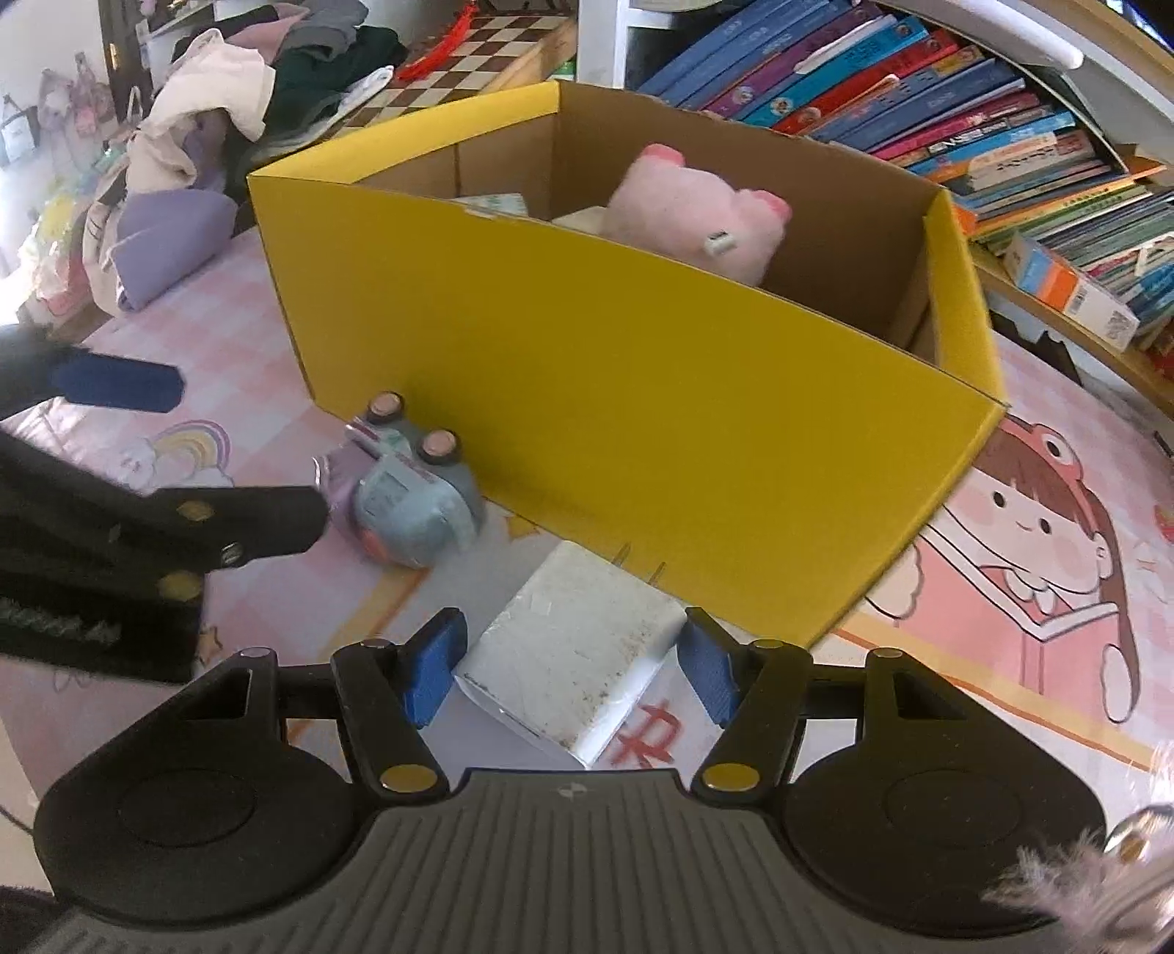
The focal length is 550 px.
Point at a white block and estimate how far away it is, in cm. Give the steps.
Position in the image: (577, 647)
Edges: (507, 605), (641, 696)
Apparent span = sqrt((641 - 507)^2 + (696 - 605)^2) = 162 px
Actual span ≈ 3.9 cm
Depth = focal length * actual span / apparent span = 550 * 3.9 / 162 = 13.2 cm
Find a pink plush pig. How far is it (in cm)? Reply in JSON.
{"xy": [682, 213], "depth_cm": 20.9}
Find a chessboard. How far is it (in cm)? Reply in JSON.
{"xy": [507, 51], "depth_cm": 39.1}
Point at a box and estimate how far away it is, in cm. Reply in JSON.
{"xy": [711, 432], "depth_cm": 12.7}
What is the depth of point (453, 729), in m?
0.16
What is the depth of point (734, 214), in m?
0.21
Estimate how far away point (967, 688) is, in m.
0.16
